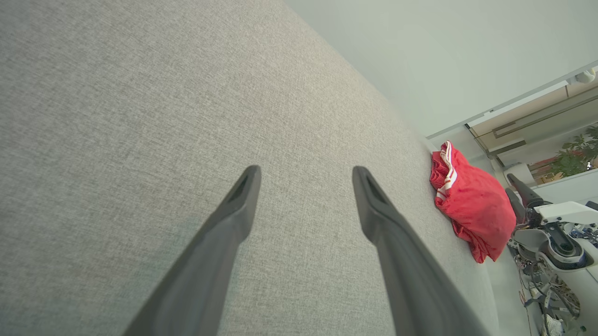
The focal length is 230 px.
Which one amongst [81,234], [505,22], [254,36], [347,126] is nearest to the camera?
[81,234]

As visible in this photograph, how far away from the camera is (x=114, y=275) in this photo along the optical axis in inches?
4.39

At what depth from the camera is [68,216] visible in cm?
10.6

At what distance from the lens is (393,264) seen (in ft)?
0.222

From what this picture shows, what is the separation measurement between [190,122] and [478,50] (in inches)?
32.74

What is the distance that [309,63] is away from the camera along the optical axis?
28.7 cm

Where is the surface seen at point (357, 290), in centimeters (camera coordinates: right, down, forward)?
(5.3, 12.3, 20.8)

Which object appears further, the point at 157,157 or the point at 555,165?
the point at 555,165

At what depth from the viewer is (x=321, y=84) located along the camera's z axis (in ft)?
0.928

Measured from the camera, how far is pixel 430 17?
2.009 ft

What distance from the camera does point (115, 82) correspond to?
13.4 cm

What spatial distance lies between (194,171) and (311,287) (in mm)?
127

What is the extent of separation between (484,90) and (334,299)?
2.874 feet

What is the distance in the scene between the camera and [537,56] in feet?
2.039

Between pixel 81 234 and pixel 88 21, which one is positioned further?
pixel 88 21

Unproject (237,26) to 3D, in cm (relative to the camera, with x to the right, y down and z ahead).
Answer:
(-6.3, -13.1, 22.3)

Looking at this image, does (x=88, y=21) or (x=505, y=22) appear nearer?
(x=88, y=21)

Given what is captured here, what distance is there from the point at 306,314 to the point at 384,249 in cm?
13.8

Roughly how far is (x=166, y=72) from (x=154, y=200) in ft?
0.294

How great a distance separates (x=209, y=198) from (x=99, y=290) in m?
0.070

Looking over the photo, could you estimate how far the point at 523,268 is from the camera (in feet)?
6.938

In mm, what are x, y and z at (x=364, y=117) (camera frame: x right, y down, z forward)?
(92, -59, 326)

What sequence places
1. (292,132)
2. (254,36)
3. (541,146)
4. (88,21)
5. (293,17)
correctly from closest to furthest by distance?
1. (88,21)
2. (292,132)
3. (254,36)
4. (293,17)
5. (541,146)
